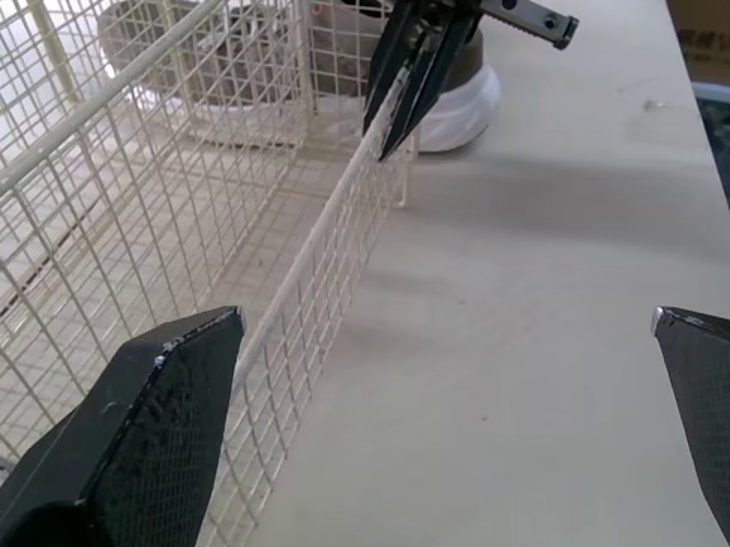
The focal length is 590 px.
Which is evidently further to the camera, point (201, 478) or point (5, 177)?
point (5, 177)

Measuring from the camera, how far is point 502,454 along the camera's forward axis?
0.228 meters

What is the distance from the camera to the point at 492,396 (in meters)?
0.247

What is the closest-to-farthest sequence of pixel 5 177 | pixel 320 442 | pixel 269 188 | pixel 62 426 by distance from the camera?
pixel 62 426, pixel 5 177, pixel 320 442, pixel 269 188

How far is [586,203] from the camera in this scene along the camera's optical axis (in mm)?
335

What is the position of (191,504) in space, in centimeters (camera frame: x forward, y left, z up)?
(7.7, 2.2, -3.0)

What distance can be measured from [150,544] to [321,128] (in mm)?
337

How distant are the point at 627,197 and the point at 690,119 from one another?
0.113 m

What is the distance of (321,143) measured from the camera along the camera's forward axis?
381 mm

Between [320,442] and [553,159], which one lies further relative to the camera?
[553,159]

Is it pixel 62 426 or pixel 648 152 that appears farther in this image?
pixel 648 152

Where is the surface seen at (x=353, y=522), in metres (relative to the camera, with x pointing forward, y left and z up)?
(0.211, 0.004, -0.089)

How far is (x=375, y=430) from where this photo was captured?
0.236 meters

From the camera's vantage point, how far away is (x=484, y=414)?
0.241 metres

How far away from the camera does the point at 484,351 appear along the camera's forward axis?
0.863 feet

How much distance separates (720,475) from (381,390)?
17.8 cm

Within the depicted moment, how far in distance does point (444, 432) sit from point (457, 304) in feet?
0.226

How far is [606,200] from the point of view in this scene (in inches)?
13.28

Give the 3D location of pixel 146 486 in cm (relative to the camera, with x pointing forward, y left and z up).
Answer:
(6.6, 2.4, -2.3)

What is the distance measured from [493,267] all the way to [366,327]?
0.247 feet

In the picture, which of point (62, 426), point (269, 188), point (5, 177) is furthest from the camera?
point (269, 188)

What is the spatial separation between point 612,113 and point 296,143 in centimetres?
21.7

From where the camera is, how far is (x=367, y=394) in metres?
0.248
